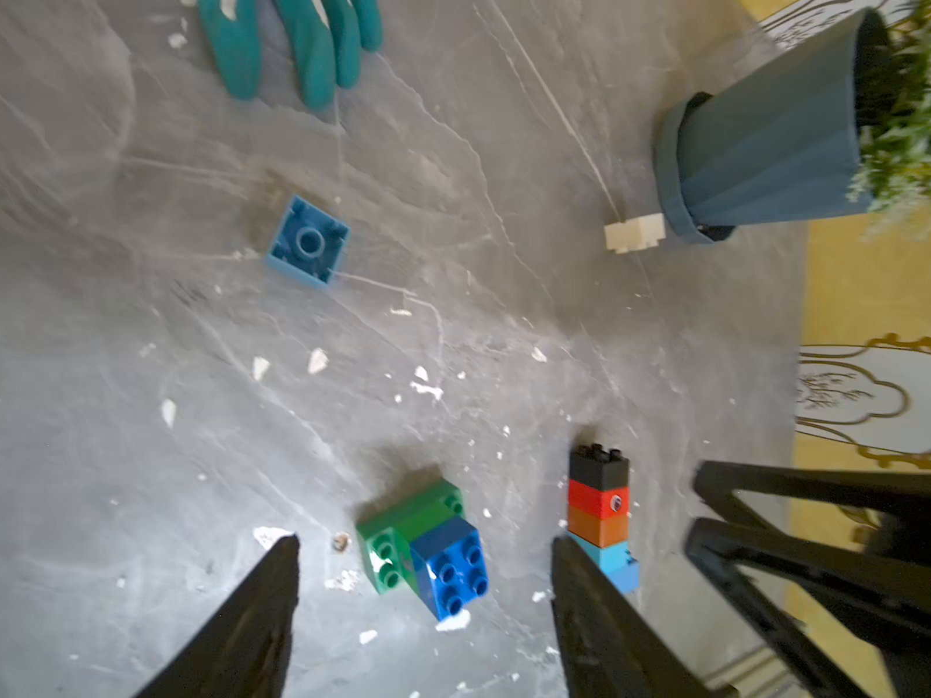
[request] If objects were handed over in order from the top of the image to the bottom, which of the green brick seen at 387,534 or the light blue square lego brick seen at 306,250 would be handed over first?
[reply] The light blue square lego brick
[request] Suppose the photo is turned upside down. Does the green brick seen at 387,534 end up nearer the bottom than the light blue square lego brick seen at 306,250?
[reply] No
